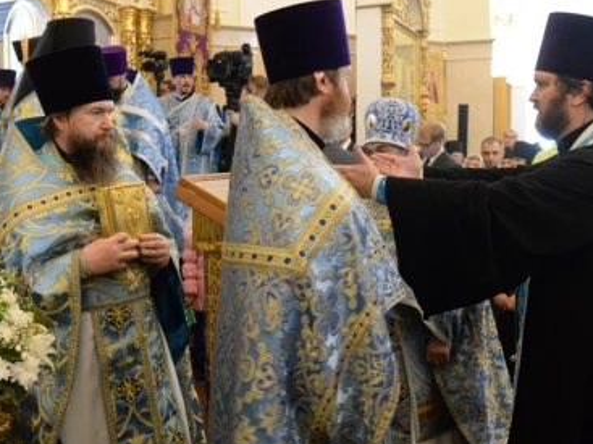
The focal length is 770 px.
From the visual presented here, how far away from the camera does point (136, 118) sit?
504cm

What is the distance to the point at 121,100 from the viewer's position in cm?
510

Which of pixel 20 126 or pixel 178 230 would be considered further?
pixel 178 230

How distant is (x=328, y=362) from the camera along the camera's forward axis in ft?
5.78

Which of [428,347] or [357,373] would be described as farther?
[428,347]

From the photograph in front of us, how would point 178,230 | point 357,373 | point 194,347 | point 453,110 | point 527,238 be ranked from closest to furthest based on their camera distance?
1. point 357,373
2. point 527,238
3. point 178,230
4. point 194,347
5. point 453,110

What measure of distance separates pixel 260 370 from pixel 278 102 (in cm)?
72

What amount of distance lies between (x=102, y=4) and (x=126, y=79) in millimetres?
6408

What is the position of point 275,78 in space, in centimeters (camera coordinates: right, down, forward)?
(-6, -39, 208)

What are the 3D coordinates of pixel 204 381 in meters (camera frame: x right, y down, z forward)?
(-0.62, 1.08, 5.23)

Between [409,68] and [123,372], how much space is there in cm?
973

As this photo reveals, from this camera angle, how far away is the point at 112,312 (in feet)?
8.11

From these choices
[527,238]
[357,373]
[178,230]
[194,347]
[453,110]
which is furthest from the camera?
[453,110]

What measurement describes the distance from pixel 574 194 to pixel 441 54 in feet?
41.4

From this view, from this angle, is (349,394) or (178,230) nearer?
(349,394)

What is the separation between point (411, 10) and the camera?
11557 mm

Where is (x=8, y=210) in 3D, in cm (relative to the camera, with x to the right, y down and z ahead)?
(-92, -4, 244)

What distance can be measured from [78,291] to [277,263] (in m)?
0.84

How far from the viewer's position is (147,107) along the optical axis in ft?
17.2

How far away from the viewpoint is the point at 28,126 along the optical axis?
102 inches

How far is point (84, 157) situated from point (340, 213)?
1108mm

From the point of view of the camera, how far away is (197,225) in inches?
117

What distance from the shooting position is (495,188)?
234 centimetres
